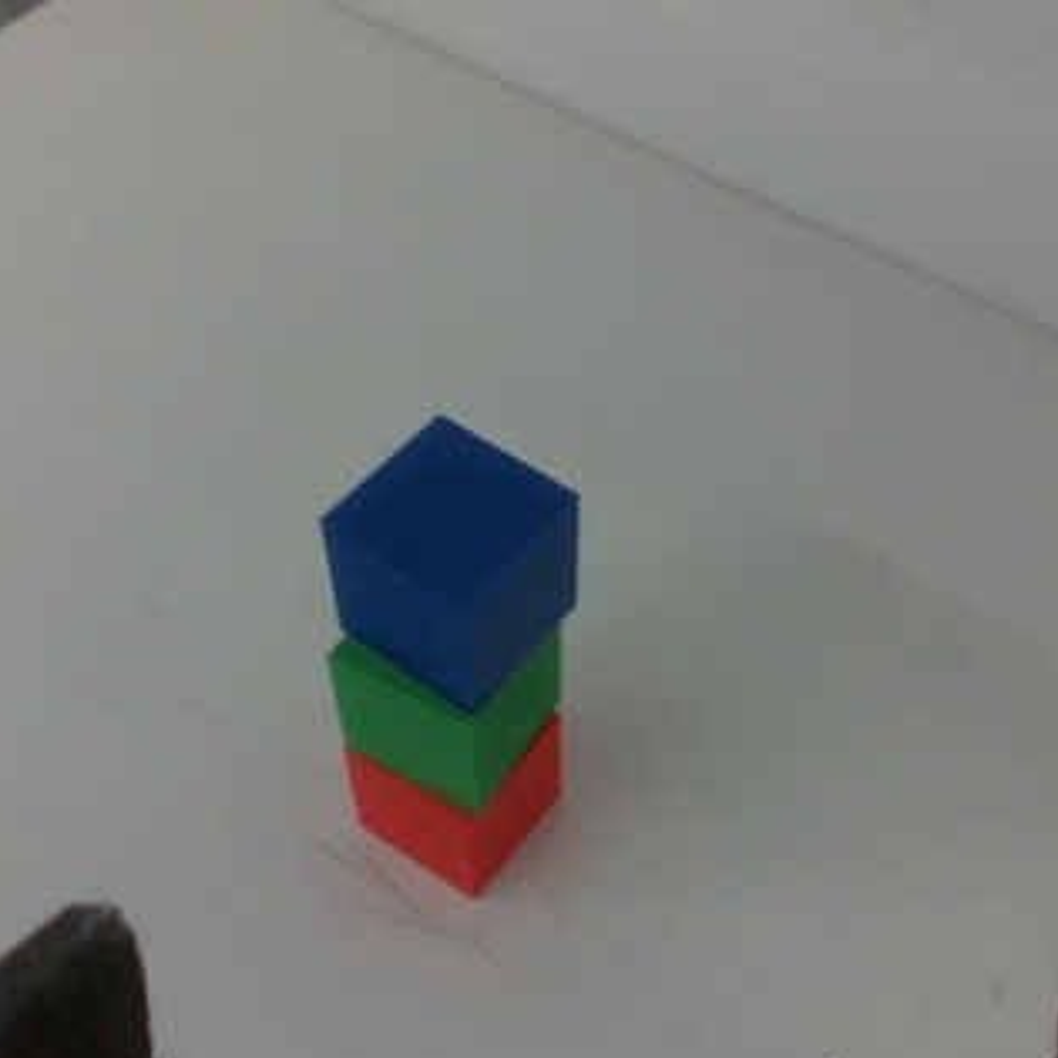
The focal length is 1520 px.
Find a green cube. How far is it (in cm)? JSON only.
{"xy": [441, 743], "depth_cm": 44.0}
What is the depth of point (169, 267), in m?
0.677
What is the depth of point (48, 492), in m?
0.605
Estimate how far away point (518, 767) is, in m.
0.473
